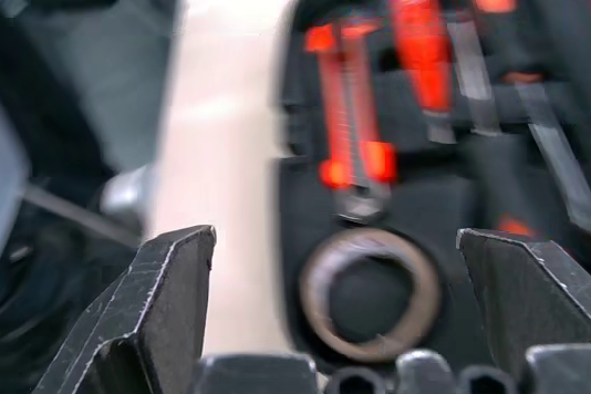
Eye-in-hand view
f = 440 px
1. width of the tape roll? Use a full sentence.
The span of the tape roll from edge to edge is 5.5 cm.
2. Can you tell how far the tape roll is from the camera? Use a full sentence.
Measured from the camera, the tape roll is 17.6 cm away.
